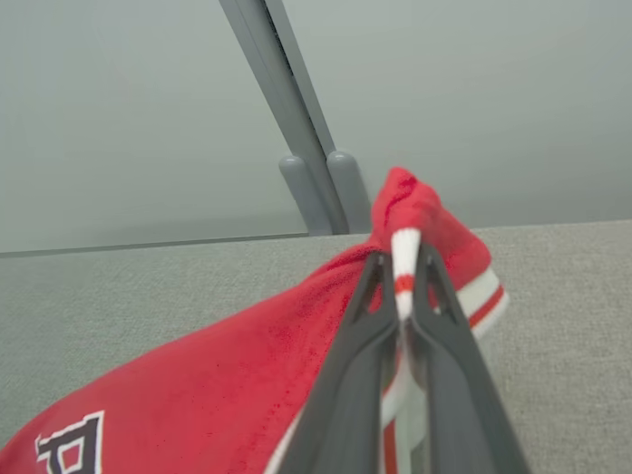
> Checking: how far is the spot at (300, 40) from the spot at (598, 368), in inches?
I'd say 17.5 inches.
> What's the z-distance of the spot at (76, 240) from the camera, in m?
Approximately 0.912 meters.
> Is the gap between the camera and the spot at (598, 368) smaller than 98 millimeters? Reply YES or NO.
NO
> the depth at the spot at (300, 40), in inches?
It's 19.9 inches away.
